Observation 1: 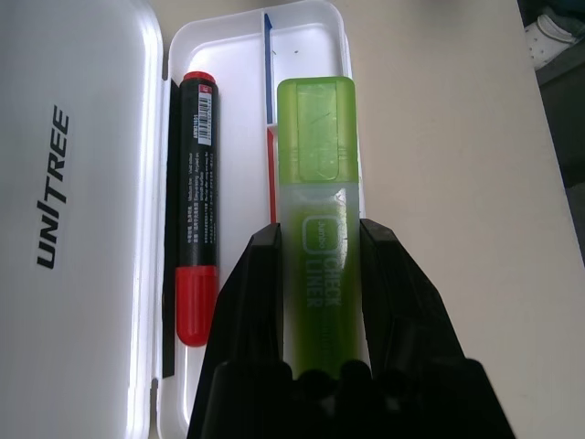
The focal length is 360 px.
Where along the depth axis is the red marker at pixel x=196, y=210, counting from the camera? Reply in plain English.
The depth is 15.7 centimeters.

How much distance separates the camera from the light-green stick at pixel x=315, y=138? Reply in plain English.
The camera is 11.0 centimeters from the light-green stick at pixel x=315, y=138.

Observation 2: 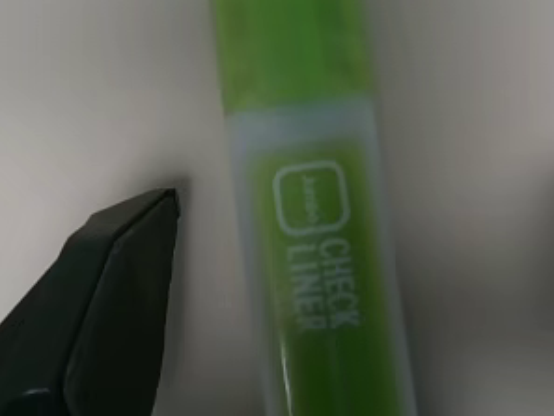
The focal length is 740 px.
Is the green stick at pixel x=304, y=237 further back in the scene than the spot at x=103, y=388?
Yep.

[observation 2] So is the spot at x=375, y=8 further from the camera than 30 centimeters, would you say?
Nope.

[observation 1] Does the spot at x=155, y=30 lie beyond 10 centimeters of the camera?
Yep.

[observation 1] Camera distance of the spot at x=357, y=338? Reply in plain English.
Maybe 10.8 centimeters.

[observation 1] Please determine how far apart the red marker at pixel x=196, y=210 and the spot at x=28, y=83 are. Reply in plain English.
About 7.2 centimeters, straight-line.

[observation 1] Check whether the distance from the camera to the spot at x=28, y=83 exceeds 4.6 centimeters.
Yep.

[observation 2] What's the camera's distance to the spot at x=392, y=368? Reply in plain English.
Roughly 11.6 centimeters from the viewpoint.

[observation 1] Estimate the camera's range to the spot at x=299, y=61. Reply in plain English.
Its depth is about 17.7 centimeters.

